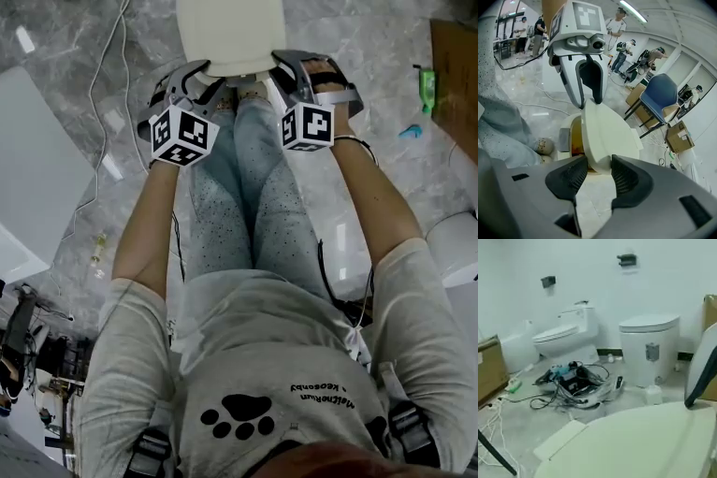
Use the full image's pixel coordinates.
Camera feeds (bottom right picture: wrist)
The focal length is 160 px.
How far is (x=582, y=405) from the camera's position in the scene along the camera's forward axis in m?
1.125

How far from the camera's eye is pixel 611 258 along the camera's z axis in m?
1.867

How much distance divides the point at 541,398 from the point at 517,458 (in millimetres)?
608

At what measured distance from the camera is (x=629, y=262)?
175.5 centimetres

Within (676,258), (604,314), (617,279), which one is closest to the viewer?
(676,258)

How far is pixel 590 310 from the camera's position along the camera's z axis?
76.06 inches

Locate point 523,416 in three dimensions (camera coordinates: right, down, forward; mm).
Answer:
(-565, 387, 1229)

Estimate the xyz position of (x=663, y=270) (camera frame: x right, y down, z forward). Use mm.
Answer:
(591, -930, 1597)

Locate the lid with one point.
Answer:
[635,450]

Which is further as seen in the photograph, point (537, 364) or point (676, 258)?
point (537, 364)

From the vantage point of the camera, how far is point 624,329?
1129mm

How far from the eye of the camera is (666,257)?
154.6cm

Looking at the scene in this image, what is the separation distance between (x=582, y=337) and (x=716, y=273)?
4.806 feet

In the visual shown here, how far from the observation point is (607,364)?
1960 mm

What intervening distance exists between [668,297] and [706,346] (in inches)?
68.01

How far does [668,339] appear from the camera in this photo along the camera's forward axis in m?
1.169

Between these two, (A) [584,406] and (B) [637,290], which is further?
(B) [637,290]

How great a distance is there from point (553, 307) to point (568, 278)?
1.502ft
